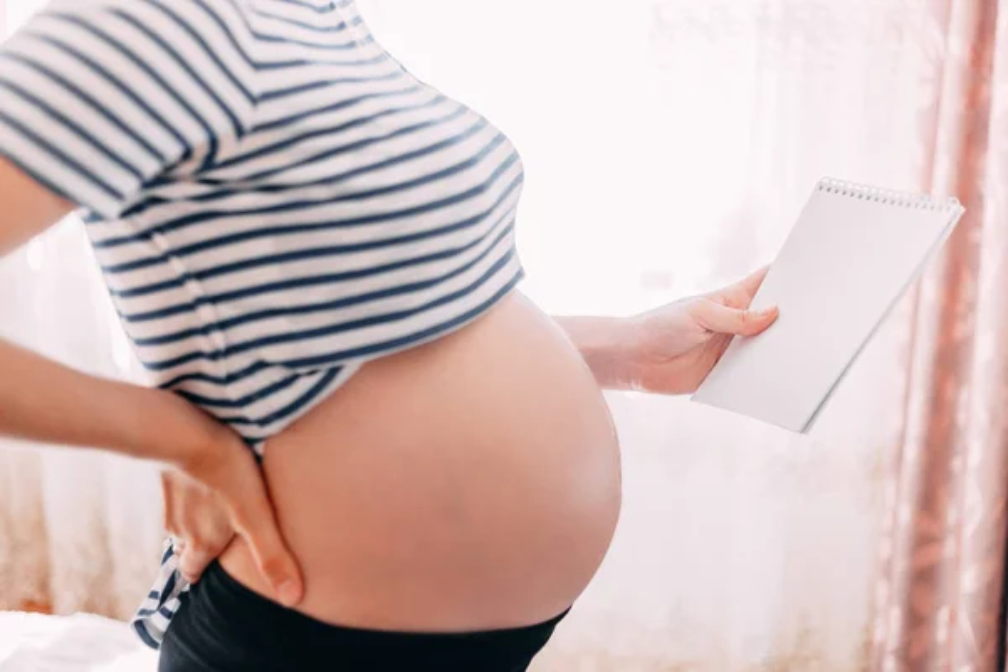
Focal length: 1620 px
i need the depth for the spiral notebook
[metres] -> Maybe 1.25m.
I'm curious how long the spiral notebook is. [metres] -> Roughly 0.21m.
